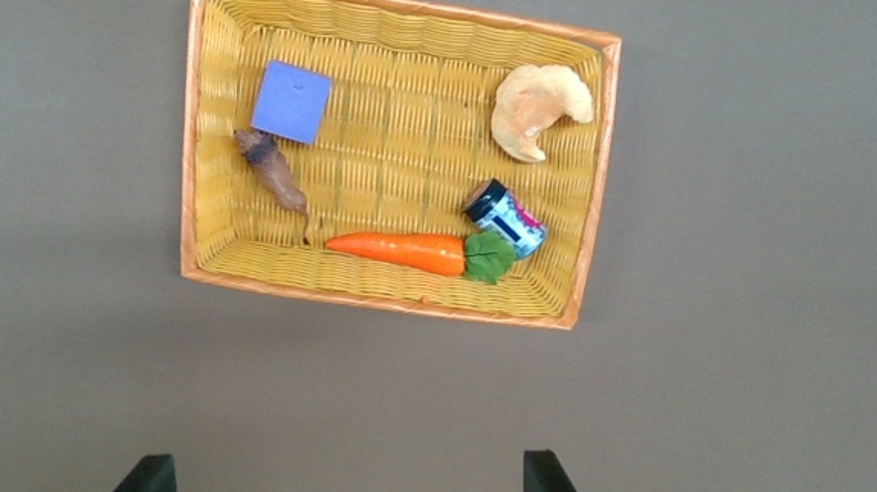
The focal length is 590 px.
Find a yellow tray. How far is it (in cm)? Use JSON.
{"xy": [404, 147], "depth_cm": 61.0}
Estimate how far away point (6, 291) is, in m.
0.628
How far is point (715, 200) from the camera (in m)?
0.634
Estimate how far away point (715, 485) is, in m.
0.697
